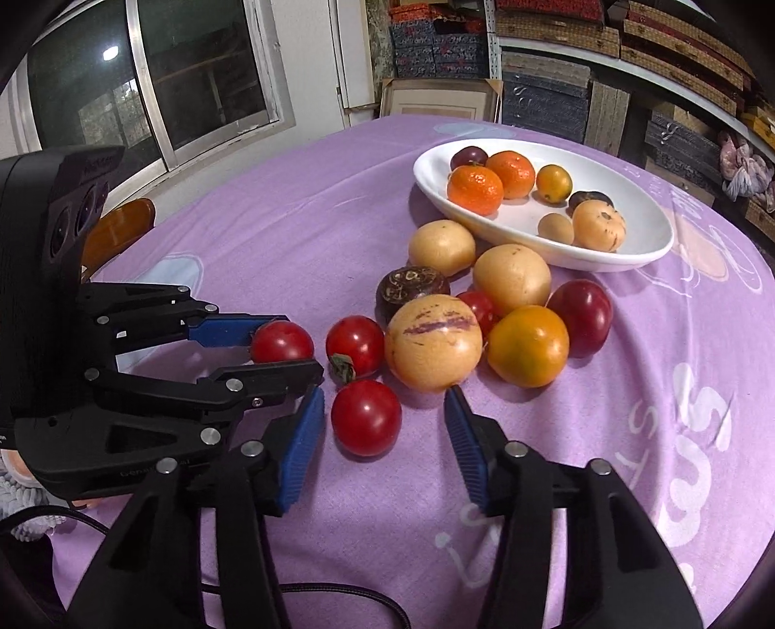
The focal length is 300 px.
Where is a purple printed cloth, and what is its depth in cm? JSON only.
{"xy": [302, 236], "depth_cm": 25.5}
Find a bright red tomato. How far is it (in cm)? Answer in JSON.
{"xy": [356, 339], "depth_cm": 13.4}
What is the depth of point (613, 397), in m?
0.120
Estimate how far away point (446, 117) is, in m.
0.592
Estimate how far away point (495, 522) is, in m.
0.095
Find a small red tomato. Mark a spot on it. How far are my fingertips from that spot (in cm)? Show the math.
Where the fingertips would meet: at (385, 401), depth ≈ 12.9 cm
Small red tomato: at (364, 411), depth ≈ 11.0 cm
Ahead = object depth - fingertip depth = 11.0 - 12.9 = -1.9 cm
Right of the fingertips ≈ -0.8 cm
Down from the fingertips ≈ -0.1 cm
Straight-line distance = √(ahead² + right² + down²) = √((-1.9)² + (-0.8)² + (-0.1)²) = 2.1 cm
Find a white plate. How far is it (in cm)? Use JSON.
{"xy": [493, 228], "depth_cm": 16.7}
